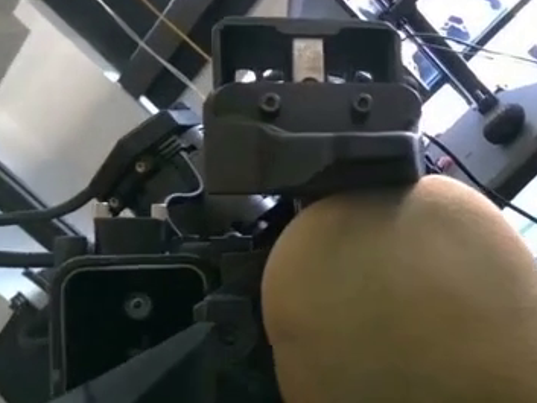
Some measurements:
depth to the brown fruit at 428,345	0.073 m
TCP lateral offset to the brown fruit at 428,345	right by 0.004 m
